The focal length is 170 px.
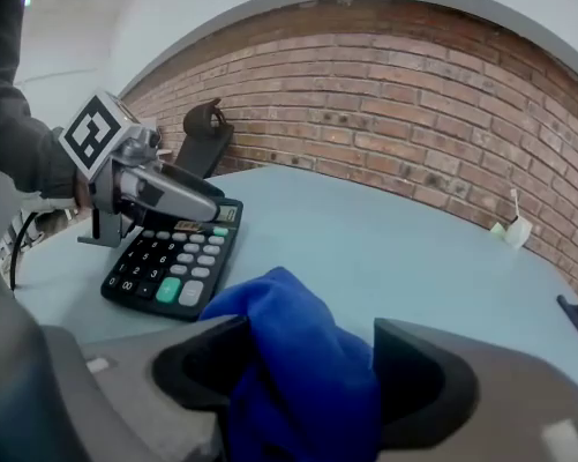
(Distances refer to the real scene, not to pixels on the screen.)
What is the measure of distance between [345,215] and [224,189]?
11.43 inches

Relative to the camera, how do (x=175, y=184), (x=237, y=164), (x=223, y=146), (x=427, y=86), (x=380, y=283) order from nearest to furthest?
(x=175, y=184)
(x=380, y=283)
(x=427, y=86)
(x=223, y=146)
(x=237, y=164)

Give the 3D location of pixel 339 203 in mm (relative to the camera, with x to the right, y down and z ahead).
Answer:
(120, -65, 399)

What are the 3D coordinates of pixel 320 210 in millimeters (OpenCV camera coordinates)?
(64, -42, 356)

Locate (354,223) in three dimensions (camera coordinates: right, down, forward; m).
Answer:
(0.126, -0.015, 0.320)

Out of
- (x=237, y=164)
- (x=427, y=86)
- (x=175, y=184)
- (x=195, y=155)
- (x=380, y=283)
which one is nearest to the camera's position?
(x=175, y=184)

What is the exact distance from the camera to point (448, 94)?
31.0 centimetres

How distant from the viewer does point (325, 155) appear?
0.604 metres

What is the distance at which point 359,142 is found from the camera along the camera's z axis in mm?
523

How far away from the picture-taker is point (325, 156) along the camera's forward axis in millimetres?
606

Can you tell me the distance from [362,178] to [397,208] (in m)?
0.199

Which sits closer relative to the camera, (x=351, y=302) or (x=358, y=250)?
(x=351, y=302)

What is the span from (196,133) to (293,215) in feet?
2.394

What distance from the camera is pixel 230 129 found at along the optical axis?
1.957ft

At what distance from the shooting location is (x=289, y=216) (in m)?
0.322

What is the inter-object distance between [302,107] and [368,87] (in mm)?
247

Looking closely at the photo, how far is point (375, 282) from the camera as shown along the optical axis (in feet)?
0.629

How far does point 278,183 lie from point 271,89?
45.9cm

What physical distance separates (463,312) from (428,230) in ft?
0.750

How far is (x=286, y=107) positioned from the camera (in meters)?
0.607

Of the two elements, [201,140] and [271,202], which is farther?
[201,140]

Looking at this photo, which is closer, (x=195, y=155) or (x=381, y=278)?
(x=381, y=278)

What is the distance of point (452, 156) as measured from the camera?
0.375 meters
